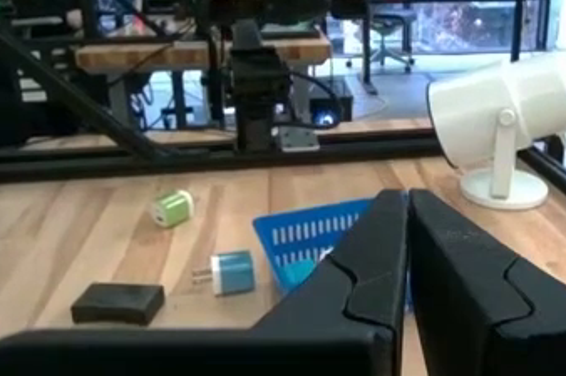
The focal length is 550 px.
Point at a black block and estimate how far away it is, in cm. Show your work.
Pixel: (111, 303)
Opposite edges: (74, 302), (161, 305)
Span in the image = sqrt((161 - 74)^2 + (305 - 302)^2) = 87 px
True span ≈ 6.6 cm
Distance from the camera = focal length * true span / span in the image = 550 * 6.6 / 87 = 41.7 cm
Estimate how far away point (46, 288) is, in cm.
46.8
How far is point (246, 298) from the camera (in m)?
0.458
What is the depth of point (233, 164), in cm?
72.8
